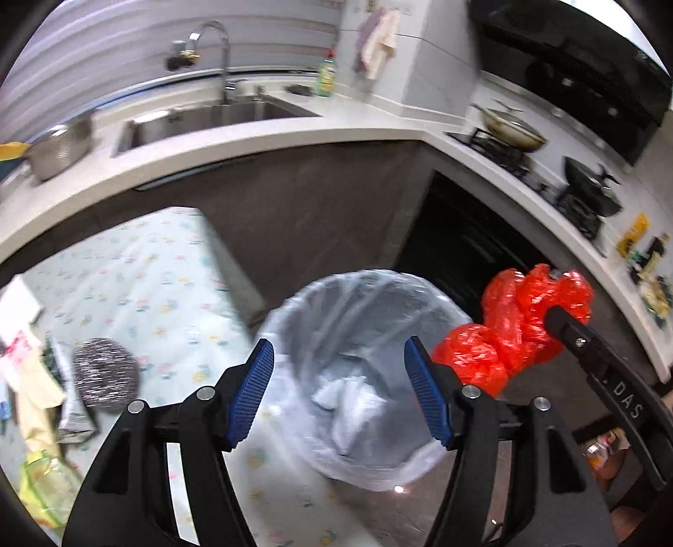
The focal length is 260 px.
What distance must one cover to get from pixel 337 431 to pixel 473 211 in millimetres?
804

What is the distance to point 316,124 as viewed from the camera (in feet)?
1.95

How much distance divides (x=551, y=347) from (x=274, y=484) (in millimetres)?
240

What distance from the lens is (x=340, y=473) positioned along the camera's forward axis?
0.18m

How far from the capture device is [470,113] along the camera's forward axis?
42.81 inches

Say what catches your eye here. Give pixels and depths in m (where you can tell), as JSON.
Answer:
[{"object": "floral cloth", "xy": [139, 277], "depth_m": 0.274}, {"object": "sink", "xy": [210, 118], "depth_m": 0.746}, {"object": "steel scourer", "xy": [105, 374]}, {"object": "white paper towel", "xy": [348, 399], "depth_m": 0.409}, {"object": "trash bin", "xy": [294, 306], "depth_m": 0.286}, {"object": "red bag", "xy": [517, 332], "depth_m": 0.129}]

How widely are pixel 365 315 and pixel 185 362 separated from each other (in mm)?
261

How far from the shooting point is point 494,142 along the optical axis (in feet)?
2.85

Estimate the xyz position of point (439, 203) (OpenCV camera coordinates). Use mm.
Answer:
(387, -267, 906)

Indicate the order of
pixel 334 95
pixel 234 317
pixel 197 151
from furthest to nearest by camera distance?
pixel 334 95 > pixel 197 151 > pixel 234 317

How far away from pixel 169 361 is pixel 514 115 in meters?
1.26

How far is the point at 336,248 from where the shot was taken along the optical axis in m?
1.01

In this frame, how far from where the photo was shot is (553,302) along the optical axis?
0.12 metres

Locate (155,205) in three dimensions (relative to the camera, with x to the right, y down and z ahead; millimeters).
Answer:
(-385, -144, 436)

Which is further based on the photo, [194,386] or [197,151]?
[197,151]

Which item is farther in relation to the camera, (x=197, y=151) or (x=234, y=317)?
(x=197, y=151)

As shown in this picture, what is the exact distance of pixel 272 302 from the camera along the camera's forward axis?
98.7 centimetres

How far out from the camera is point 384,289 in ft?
1.14
